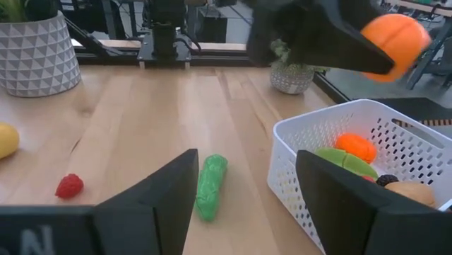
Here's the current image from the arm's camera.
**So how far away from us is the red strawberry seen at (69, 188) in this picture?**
252 mm

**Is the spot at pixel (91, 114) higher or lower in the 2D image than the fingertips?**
Higher

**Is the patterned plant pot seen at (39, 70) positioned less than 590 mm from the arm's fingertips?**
Yes

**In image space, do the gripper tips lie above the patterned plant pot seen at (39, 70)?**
No

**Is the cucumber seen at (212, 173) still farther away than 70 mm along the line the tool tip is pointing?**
Yes

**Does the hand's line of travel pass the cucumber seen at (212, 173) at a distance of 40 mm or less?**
No

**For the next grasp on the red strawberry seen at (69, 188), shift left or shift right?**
Left

